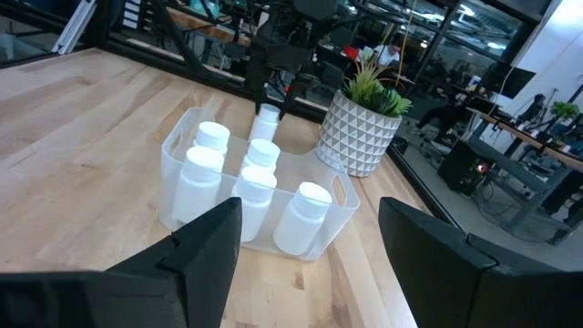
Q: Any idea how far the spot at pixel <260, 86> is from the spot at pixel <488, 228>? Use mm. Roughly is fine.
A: Estimated: 2969 mm.
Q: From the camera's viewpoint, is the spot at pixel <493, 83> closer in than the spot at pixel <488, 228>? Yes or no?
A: No.
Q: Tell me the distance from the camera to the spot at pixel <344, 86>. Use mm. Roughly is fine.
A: 545 mm or so.
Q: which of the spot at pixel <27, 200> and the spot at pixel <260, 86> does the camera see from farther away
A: the spot at pixel <260, 86>
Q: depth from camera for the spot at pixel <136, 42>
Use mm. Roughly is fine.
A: Looks like 708 mm.
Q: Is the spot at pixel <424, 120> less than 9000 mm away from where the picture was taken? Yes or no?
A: Yes.
